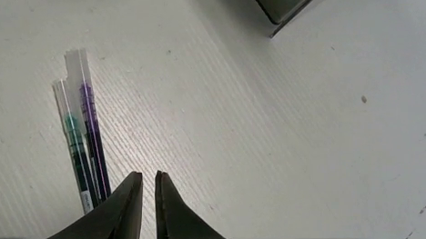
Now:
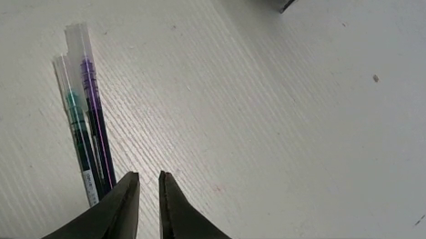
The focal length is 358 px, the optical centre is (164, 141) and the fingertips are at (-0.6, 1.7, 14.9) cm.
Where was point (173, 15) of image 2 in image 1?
[168, 41]
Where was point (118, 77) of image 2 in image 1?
[115, 100]
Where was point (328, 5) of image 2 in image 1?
[316, 30]
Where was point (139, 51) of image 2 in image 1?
[136, 75]
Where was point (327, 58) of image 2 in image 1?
[316, 81]
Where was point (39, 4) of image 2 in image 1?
[40, 31]
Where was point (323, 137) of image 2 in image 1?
[313, 157]
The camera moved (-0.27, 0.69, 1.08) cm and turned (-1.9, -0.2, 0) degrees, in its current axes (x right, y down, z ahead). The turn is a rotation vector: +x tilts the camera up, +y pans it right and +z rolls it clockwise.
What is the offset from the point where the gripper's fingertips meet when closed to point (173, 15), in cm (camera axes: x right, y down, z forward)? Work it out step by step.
Same point in image 1: (168, 41)
Lens distortion: small
Without the rotation = (168, 41) rotated by (1.9, 0.2, 0) degrees = (169, 28)
Disparity in y = 28 - 15 = 13 px
Pixels from centre = 28 - 141 = -113 px
Depth = (focal length * move down - pixels from centre * move ahead) / disparity = (358 * 0.69 - (-113) * 1.08) / 13 = (247.02 - (-122.04)) / 13 = 369.06 / 13 = 28.4 cm
Right of the camera = (x - centre x) * depth / focal length = (173 - 164) * 28.4 / 358 = 0.7 cm
Down from the camera = (y - centre y) * depth / focal length = (15 - 141) * 28.4 / 358 = -10.0 cm
From the fingertips = (right, down, depth) - fingertips = (0.7, -10.0, 28.4) - (-0.6, 1.7, 14.9) = (1.3, -11.7, 13.5) cm
Between the fingers? no
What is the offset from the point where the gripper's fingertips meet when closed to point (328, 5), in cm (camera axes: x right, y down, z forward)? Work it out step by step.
Same point in image 1: (316, 30)
Lens distortion: small
Without the rotation = (316, 30) rotated by (1.9, 0.2, 0) degrees = (319, 17)
Disparity in y = 17 - 5 = 12 px
Pixels from centre = 17 - 141 = -124 px
Depth = (focal length * move down - pixels from centre * move ahead) / disparity = (358 * 0.69 - (-124) * 1.08) / 12 = (247.02 - (-133.92)) / 12 = 380.94 / 12 = 31.7 cm
Right of the camera ~ 14.7 cm
Down from the camera ~ -12.2 cm
From the fingertips = (right, down, depth) - fingertips = (14.7, -12.2, 31.7) - (-0.6, 1.7, 14.9) = (15.3, -13.9, 16.8) cm
Between the fingers? no
